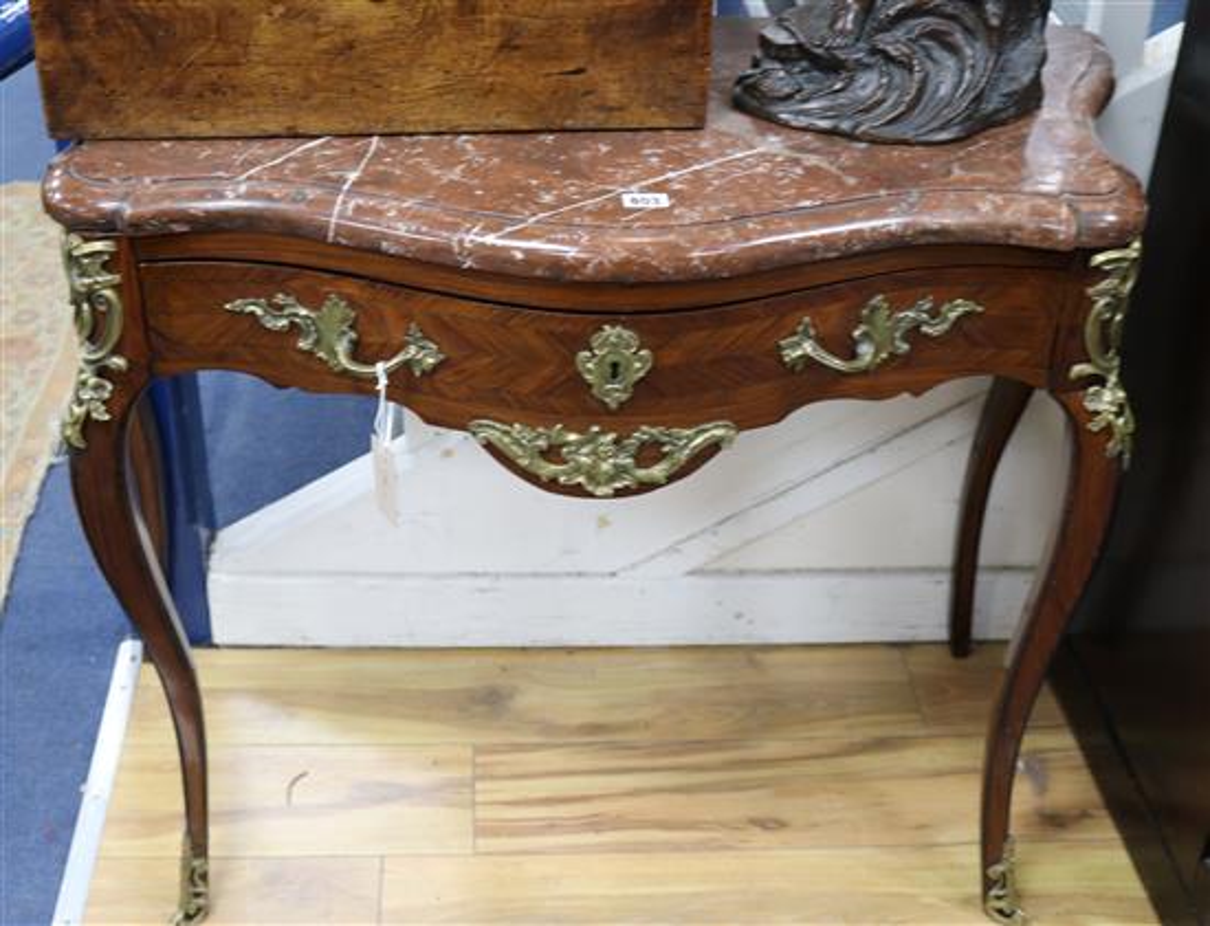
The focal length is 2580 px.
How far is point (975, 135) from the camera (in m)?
2.11
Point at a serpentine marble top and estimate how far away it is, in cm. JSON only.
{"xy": [590, 181], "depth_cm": 204.7}
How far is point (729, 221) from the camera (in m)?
2.00
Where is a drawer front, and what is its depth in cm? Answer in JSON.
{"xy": [603, 348], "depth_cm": 204.2}
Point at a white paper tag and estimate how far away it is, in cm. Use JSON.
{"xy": [386, 452], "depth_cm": 215.2}
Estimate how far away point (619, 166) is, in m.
2.07
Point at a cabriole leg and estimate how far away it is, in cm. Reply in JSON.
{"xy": [1039, 649], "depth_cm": 229.1}
